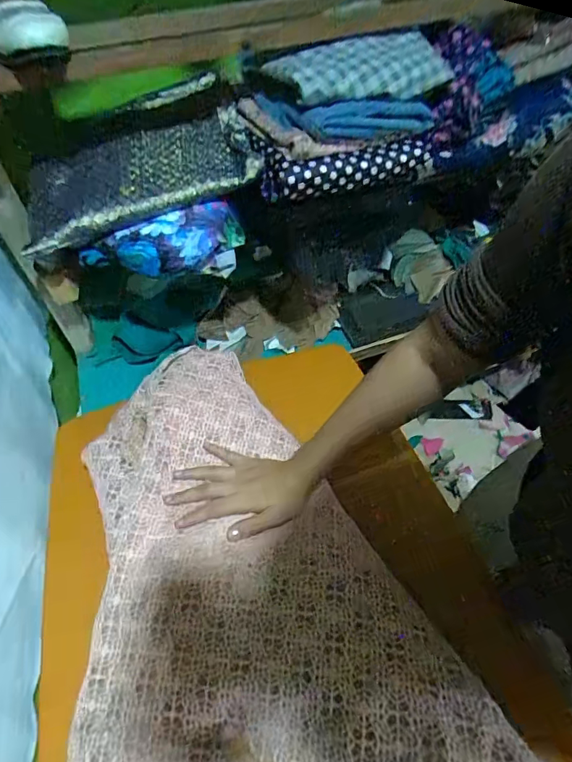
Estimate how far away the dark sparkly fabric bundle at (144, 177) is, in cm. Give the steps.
Opposite edges: (30, 237), (261, 158)
True size ≈ 37.0 cm
Size in the image = √((261 - 30)² + (237 - 158)²) = 244 px
Focal length ≈ 470 px
Distance = focal length · true size / size in the image = 470 · 37.0 / 244 = 71.3 cm
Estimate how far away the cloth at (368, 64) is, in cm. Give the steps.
Opposite edges: (265, 74), (445, 60)
True size ≈ 24.0 cm
Size in the image = √((445 - 265)² + (74 - 60)²) = 181 px
Distance = focal length · true size / size in the image = 470 · 24.0 / 181 = 62.3 cm
